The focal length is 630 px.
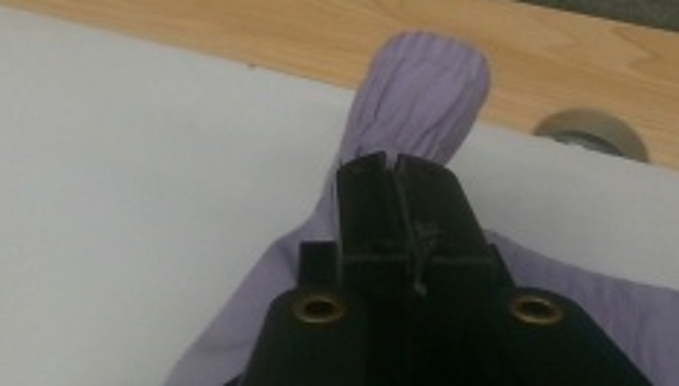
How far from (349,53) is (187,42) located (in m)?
0.087

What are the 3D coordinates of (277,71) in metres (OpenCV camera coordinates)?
(-0.031, -0.061, 0.314)

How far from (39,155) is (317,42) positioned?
14.4 cm

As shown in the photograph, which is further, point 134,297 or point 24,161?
point 24,161

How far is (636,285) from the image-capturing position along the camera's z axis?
0.703 ft

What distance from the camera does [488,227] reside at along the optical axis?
0.774 feet

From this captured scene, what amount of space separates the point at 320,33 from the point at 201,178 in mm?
114

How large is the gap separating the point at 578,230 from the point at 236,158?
5.35 inches

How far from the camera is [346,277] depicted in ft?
0.269

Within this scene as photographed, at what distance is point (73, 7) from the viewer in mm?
349

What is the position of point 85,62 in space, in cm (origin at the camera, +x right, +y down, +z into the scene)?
(-12.1, -6.2, 29.6)

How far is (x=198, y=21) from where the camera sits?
0.336 meters

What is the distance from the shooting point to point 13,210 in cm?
25.4

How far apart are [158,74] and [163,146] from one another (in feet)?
0.140

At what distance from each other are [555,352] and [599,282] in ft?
0.533

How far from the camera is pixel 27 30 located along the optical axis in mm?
310

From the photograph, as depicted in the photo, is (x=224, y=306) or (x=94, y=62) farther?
(x=94, y=62)

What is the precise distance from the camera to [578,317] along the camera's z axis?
0.239 ft

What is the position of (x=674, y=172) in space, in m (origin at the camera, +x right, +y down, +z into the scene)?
(0.128, -0.008, 0.243)

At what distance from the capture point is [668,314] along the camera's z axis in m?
0.206

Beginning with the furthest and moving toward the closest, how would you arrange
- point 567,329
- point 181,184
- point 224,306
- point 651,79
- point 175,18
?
point 175,18, point 651,79, point 181,184, point 224,306, point 567,329

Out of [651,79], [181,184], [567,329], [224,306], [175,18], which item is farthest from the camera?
[175,18]

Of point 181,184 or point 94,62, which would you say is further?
point 94,62
